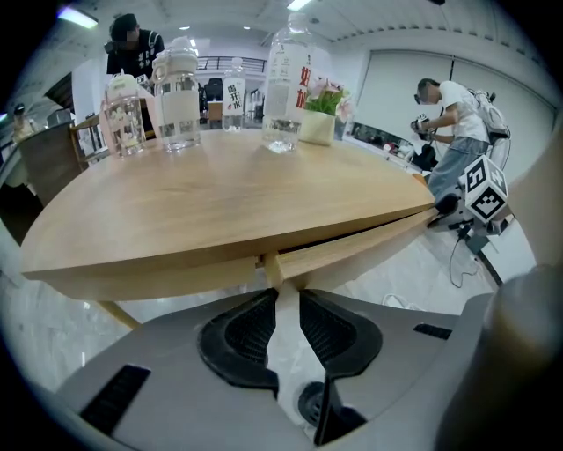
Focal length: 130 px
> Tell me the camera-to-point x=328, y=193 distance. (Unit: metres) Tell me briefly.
Around 0.110 m.
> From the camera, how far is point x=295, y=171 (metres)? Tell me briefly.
It's roughly 0.136 m from the lens.
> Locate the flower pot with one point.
x=319, y=119
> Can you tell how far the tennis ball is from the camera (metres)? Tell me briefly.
I don't see any tennis ball in this image.
